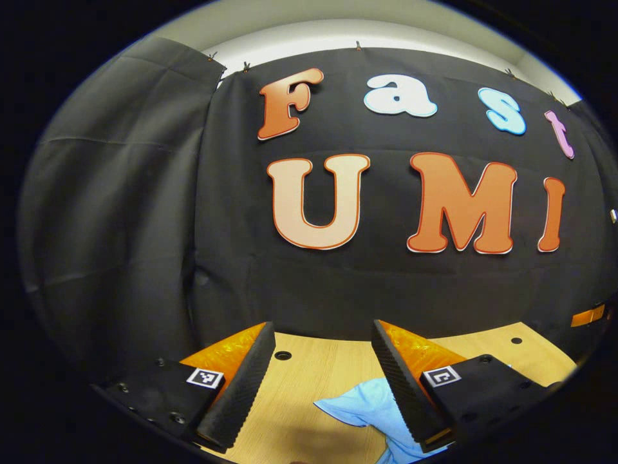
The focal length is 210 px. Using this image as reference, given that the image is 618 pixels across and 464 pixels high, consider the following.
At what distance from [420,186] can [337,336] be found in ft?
2.001

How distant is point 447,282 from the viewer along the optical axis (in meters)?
0.482

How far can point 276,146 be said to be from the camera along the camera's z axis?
2.250 ft

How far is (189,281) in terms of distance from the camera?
63.1 cm

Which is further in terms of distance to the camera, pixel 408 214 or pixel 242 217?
pixel 242 217

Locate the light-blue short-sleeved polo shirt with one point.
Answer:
[362,408]

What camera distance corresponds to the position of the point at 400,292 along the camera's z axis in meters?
0.542

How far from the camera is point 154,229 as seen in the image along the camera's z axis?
0.540 meters

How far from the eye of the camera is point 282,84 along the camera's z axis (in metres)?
0.667

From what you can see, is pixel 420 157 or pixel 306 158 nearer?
pixel 420 157

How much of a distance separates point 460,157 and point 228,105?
0.937m

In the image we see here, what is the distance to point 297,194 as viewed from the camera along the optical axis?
64.8cm

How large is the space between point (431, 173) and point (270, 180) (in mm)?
521

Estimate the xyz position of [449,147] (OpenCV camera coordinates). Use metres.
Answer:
(0.402, -0.286, 0.448)

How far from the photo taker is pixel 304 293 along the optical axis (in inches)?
25.79

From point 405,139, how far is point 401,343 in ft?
1.977

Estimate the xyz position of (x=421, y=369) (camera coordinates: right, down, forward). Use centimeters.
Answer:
(5.6, 7.9, 7.0)
